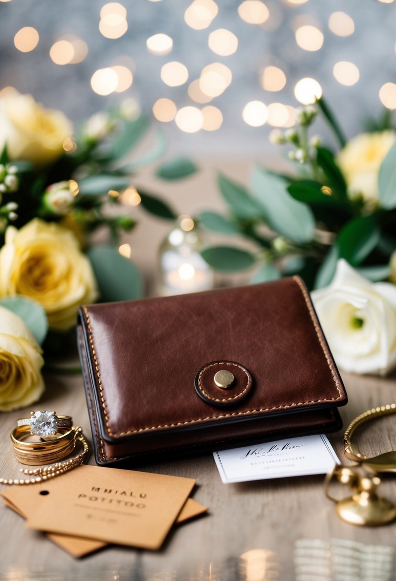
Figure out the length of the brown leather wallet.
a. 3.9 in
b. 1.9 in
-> a
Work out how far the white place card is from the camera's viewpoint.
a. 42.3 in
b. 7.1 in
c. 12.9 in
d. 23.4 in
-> c
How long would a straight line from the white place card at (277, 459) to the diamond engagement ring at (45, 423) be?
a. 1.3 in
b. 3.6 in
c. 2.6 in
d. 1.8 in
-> b
